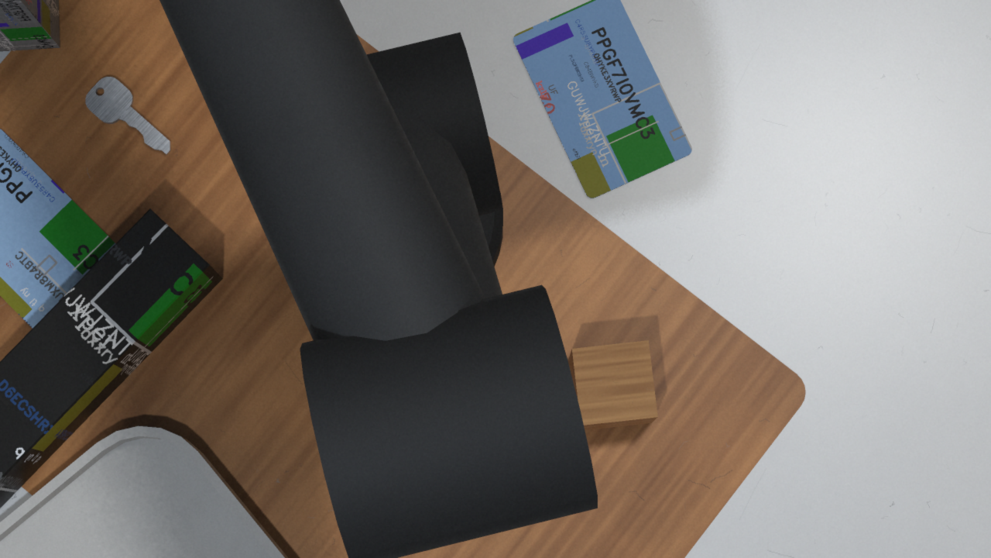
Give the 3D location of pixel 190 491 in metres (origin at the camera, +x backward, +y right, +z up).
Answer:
(-0.873, -0.138, -0.096)

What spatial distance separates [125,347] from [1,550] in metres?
0.113

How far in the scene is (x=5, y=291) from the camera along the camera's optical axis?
88.9 cm

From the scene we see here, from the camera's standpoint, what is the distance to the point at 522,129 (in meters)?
0.901

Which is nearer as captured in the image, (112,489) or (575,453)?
(575,453)

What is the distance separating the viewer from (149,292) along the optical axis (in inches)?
33.35

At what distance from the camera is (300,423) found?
2.889 ft

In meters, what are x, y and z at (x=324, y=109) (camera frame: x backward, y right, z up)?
(-0.586, -0.052, 0.051)

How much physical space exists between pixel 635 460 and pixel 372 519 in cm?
34.4

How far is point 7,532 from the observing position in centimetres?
86.3

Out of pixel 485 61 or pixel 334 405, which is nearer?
pixel 334 405

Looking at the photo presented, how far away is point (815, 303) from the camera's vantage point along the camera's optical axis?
88.9 centimetres

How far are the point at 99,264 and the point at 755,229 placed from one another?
297mm

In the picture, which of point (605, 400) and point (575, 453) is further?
point (605, 400)

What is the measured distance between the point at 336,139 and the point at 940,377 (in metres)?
0.401

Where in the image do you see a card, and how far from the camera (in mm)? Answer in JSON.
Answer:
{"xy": [602, 95], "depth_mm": 903}

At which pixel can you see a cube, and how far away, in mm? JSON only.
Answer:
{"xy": [614, 384], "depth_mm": 849}

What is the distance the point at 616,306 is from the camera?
88.8 centimetres

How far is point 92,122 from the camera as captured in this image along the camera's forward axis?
902 millimetres
